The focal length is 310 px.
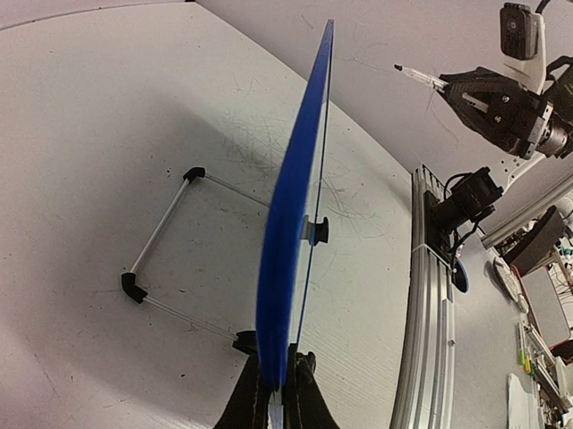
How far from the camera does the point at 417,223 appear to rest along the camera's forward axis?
1.791 ft

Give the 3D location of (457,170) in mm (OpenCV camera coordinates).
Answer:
(458, -99, 685)

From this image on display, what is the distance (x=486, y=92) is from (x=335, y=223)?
0.251 m

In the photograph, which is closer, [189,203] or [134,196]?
[134,196]

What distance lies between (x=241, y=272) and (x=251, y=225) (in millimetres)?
58

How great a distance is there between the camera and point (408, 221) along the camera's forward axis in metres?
0.542

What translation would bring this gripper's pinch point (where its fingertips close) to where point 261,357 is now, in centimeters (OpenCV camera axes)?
(-0.4, -1.9, -3.2)

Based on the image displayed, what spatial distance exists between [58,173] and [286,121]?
363 mm

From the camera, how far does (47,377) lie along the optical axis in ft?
0.456

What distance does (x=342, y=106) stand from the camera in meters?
0.702

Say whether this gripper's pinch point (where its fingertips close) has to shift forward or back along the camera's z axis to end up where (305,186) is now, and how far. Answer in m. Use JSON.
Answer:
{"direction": "back", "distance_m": 0.038}

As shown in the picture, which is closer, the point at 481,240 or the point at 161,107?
the point at 161,107

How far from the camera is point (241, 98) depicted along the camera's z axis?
0.464 meters

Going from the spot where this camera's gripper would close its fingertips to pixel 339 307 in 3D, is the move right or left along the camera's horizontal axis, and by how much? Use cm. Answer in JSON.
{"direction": "right", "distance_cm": 6.7}

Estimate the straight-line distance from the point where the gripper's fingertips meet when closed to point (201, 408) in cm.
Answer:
14.6

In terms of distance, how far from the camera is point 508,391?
0.413 m

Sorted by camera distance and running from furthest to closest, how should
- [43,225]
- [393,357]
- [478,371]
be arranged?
[478,371], [393,357], [43,225]

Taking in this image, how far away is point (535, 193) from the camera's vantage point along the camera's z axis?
0.635 m

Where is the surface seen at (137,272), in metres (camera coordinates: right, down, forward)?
(-0.114, 0.051, 0.224)

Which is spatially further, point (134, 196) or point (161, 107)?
point (161, 107)

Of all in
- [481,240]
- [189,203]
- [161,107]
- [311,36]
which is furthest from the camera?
[481,240]

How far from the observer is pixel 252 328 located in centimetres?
25.2

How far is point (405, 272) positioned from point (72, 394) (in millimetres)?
444

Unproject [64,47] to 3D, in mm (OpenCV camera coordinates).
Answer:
(-299, -225, 311)

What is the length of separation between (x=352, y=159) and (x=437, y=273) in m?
0.259

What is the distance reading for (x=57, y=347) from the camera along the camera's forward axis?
6.12 inches

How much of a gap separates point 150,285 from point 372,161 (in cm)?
50.5
